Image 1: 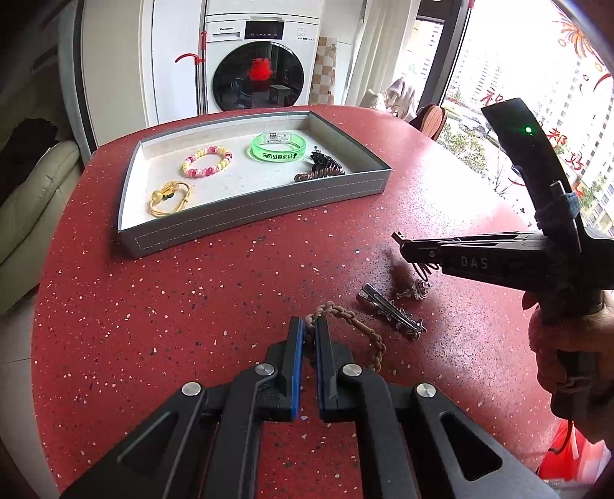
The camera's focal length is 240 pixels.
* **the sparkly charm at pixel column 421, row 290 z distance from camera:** 7.7 inches
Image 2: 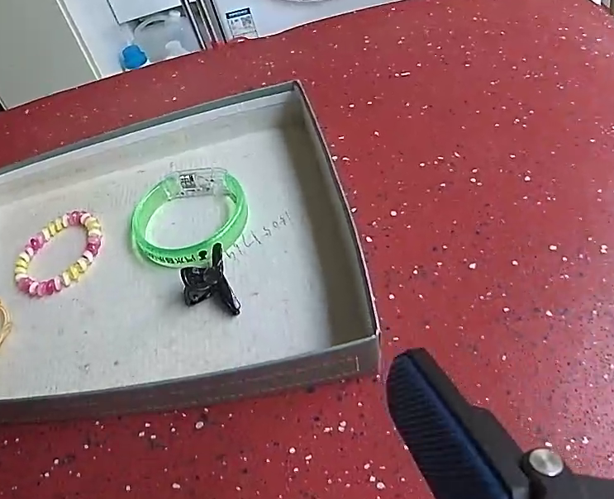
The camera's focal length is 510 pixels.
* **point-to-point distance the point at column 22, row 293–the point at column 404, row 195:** 10.3 inches
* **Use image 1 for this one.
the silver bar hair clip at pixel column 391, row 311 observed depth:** 6.8 inches
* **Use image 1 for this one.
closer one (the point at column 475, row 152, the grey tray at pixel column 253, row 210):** The grey tray at pixel column 253, row 210
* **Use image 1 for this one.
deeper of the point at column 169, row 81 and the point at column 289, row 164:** The point at column 169, row 81
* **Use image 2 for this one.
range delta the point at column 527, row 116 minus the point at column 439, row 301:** 2.9 inches
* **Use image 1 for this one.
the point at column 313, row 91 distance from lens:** 46.0 inches
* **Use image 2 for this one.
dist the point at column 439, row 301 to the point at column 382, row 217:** 2.6 inches
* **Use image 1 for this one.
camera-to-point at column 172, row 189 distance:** 8.9 inches
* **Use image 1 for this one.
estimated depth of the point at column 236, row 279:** 7.1 inches
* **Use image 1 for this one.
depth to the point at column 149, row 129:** 14.0 inches
